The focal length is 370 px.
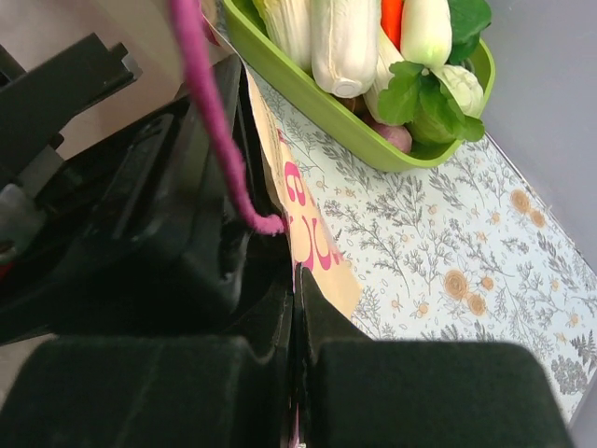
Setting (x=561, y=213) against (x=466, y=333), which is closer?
(x=466, y=333)

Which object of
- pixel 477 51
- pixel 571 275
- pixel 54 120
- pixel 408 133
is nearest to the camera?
pixel 54 120

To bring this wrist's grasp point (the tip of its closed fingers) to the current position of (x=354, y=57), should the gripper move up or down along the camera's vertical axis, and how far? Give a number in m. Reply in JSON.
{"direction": "up", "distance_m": 0.187}

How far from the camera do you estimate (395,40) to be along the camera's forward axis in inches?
17.48

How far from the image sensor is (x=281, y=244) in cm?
12.9

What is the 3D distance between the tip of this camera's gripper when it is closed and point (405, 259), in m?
0.361

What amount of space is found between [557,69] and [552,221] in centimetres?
23.7

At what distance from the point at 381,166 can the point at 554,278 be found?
0.339 metres

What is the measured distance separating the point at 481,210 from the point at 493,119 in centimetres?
16.4

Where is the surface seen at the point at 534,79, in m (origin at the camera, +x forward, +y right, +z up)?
(0.520, 0.339, 0.213)

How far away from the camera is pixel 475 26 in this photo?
1.526ft

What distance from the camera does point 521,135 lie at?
580mm

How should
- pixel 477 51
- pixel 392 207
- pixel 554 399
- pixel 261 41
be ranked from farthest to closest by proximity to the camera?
pixel 477 51 > pixel 392 207 > pixel 261 41 > pixel 554 399

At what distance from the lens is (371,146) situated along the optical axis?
1.427ft

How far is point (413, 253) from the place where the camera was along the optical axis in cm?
48.8

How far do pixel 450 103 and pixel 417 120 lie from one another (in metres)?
0.066

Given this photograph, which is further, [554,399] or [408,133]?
[408,133]

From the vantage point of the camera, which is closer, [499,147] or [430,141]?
[430,141]

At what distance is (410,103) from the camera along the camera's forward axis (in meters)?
0.395

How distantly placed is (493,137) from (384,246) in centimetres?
30.7

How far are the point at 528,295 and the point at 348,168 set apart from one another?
1.076 feet

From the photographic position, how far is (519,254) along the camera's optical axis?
1.805 feet

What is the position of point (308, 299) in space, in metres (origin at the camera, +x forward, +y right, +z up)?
(0.106, 0.003, -0.021)

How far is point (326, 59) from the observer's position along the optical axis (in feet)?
1.214

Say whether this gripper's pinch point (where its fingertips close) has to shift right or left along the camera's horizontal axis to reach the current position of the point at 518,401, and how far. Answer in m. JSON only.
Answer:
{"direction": "right", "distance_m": 0.020}

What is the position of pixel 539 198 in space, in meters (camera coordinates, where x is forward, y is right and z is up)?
(0.599, 0.398, 0.049)

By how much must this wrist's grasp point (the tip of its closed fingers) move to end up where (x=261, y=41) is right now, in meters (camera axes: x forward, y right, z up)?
(0.254, -0.040, 0.225)
